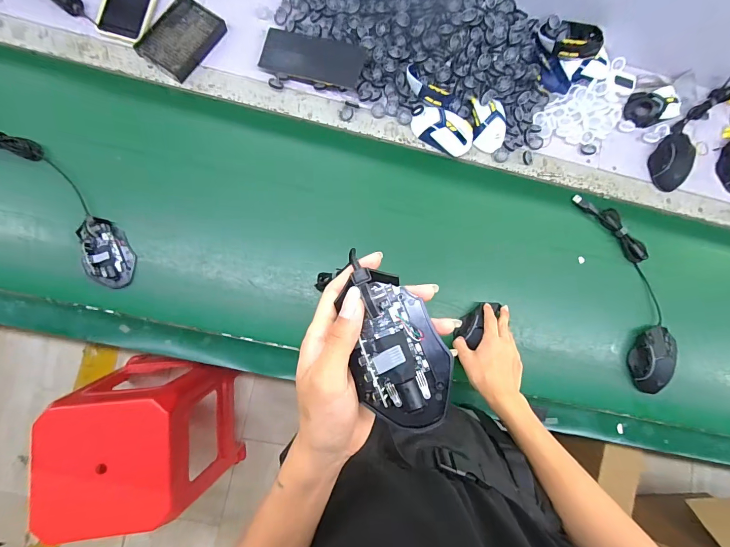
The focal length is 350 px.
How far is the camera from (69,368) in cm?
121.1

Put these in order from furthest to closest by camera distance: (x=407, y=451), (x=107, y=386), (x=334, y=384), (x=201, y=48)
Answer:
1. (x=107, y=386)
2. (x=201, y=48)
3. (x=407, y=451)
4. (x=334, y=384)

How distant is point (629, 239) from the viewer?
64.7cm

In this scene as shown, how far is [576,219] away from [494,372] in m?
0.36

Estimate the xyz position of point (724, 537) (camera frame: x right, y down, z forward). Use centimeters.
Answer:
(103.4, 76.0, 99.9)

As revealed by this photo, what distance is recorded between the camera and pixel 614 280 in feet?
2.15

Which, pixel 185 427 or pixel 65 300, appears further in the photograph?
pixel 185 427

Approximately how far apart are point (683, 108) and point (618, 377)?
558mm

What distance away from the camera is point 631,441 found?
61.1 cm

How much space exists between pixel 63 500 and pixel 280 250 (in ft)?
2.41

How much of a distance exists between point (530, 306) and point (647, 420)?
11.73 inches

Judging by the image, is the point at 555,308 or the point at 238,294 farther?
the point at 555,308

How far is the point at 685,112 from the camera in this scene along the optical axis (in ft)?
2.30

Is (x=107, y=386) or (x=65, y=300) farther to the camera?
(x=107, y=386)

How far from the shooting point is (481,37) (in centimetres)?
60.3

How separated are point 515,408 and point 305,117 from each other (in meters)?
0.58

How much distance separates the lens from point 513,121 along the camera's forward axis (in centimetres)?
65.4

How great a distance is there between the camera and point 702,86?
0.69m

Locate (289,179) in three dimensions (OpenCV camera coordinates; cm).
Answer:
(-12.3, -15.5, 56.9)

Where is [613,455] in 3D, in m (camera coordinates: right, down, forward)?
(0.709, 0.520, 0.993)

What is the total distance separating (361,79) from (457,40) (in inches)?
6.99

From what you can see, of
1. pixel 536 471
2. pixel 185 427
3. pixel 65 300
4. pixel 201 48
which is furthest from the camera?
pixel 185 427

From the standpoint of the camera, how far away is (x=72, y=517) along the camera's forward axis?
740mm
